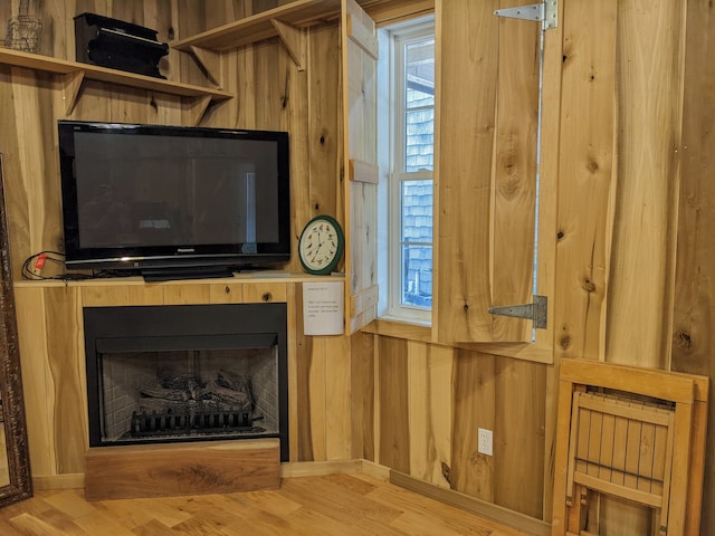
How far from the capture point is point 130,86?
2793 millimetres

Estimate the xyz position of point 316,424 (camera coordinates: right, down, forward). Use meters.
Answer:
(-0.19, 0.75, 2.65)

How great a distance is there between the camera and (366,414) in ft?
8.79

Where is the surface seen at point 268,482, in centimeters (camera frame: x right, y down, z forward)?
(-41, 98, 254)

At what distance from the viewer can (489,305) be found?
83.6 inches

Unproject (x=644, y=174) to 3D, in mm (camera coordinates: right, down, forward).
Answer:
(945, -308, 1835)

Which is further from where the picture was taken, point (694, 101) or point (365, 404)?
point (365, 404)

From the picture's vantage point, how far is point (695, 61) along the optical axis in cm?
171

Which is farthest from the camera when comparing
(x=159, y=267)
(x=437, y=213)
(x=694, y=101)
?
(x=159, y=267)

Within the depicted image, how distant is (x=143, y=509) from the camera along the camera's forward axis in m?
2.38

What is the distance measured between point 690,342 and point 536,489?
820mm

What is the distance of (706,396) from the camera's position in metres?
1.75

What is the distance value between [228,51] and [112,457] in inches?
82.4

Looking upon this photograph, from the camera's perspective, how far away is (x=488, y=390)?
226cm

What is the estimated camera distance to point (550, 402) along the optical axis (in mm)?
2094

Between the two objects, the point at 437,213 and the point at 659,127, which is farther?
the point at 437,213

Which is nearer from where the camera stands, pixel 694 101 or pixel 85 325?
pixel 694 101

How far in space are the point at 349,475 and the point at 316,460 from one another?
0.56 ft

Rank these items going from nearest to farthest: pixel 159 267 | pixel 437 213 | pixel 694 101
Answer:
pixel 694 101 < pixel 437 213 < pixel 159 267

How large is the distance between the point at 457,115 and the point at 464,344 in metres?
0.91

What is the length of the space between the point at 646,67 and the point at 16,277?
2696mm

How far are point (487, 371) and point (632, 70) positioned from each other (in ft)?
3.97

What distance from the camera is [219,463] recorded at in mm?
2510
